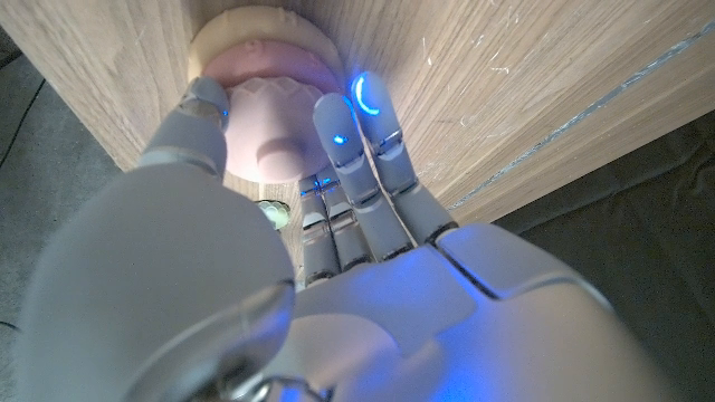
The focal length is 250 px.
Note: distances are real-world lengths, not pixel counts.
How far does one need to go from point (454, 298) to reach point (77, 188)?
4.230 ft

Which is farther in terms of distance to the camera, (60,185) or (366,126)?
(60,185)

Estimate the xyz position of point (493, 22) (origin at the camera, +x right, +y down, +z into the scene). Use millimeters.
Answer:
(91, -109, 161)

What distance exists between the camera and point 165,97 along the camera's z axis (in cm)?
15.8

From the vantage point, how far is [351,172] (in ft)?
0.37

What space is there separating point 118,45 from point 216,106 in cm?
7.8

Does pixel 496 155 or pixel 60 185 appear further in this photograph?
pixel 60 185

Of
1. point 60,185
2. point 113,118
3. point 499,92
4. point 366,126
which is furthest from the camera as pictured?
point 60,185

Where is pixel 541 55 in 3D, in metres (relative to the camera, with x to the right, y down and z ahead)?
(0.147, -0.108, 0.194)

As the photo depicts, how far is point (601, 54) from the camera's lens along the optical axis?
0.21 m

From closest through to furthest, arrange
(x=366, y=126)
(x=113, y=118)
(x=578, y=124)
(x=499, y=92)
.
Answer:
(x=366, y=126)
(x=113, y=118)
(x=499, y=92)
(x=578, y=124)

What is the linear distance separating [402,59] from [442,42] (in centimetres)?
2.7

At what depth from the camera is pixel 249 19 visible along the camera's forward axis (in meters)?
0.12

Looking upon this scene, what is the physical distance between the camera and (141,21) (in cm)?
12.1

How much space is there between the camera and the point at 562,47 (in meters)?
0.19

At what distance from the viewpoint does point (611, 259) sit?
46.4 cm

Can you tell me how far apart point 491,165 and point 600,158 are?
0.23 m

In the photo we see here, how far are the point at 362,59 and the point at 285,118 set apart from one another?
0.07 m

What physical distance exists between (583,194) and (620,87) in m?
0.32

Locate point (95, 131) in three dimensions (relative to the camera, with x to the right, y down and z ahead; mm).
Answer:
(-175, -48, 171)

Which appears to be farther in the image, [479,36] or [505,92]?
[505,92]

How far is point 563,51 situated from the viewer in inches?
7.75

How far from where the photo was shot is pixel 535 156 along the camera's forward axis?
0.36 meters
